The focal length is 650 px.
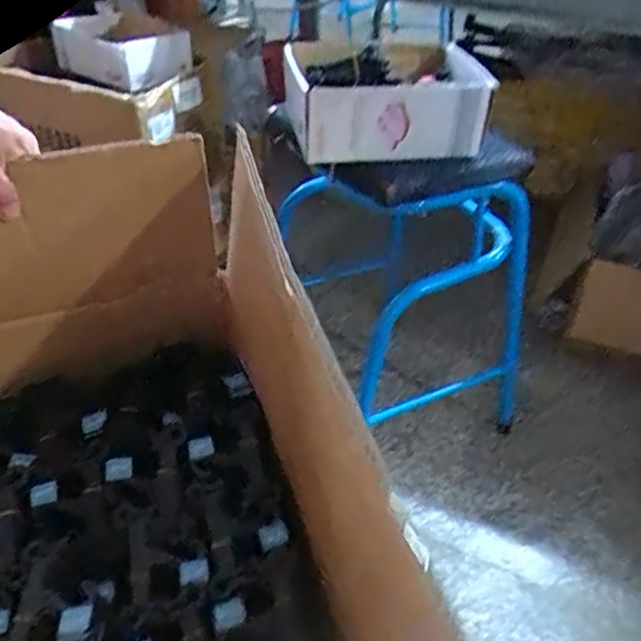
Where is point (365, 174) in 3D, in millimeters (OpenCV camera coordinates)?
(54, -177, 785)

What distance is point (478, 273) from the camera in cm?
100.4

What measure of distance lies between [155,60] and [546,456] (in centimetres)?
104.0

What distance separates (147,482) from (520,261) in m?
0.629

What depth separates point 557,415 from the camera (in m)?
1.168

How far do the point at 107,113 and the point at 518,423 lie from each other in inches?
35.93

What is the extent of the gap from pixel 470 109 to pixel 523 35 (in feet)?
3.345

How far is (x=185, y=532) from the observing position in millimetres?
538

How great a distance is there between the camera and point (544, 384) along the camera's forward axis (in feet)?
3.908

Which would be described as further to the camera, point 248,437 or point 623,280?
point 623,280

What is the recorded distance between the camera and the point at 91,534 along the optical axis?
53.4cm

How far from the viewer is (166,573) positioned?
1.692 ft

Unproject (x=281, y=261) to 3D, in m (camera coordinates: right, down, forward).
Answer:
(-0.024, -0.037, 0.406)

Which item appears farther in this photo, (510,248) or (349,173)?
(510,248)

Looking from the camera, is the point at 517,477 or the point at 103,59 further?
the point at 103,59

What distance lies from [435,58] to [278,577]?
2.213 ft

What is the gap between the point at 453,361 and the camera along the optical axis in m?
1.186

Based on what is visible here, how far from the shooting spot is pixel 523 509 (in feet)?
3.269

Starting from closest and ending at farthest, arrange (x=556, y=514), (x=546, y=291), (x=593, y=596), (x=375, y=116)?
(x=375, y=116)
(x=593, y=596)
(x=556, y=514)
(x=546, y=291)

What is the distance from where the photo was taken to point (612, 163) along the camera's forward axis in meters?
1.343

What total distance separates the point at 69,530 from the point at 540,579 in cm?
66.5

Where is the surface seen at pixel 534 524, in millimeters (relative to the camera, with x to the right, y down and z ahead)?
(316, 301, 957)

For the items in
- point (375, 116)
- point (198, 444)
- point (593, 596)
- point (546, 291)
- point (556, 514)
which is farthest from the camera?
point (546, 291)
